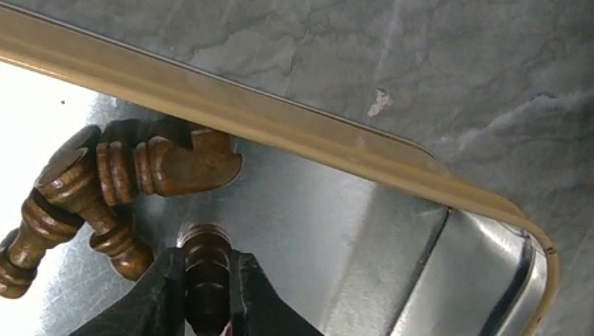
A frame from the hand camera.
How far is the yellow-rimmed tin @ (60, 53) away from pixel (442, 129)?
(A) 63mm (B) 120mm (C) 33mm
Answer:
(B) 120mm
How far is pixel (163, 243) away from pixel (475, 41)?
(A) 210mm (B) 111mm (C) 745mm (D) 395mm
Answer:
(B) 111mm
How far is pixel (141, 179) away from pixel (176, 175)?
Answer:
9mm
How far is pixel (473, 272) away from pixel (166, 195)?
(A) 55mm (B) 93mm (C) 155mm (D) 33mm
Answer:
(B) 93mm
